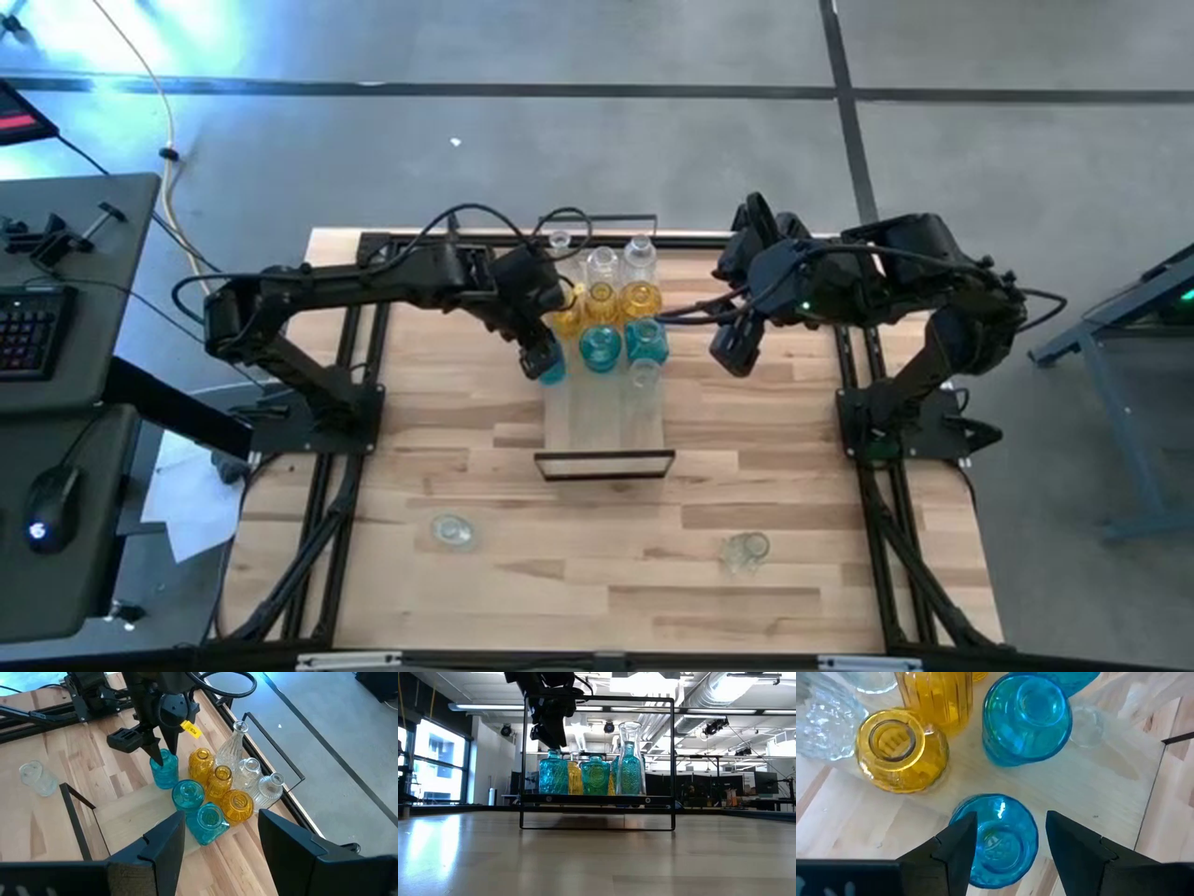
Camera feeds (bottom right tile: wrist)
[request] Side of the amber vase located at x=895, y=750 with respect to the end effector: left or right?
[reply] The amber vase located at x=895, y=750? left.
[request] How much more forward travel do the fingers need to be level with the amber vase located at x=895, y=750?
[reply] 1.8 centimetres in the pointing direction.
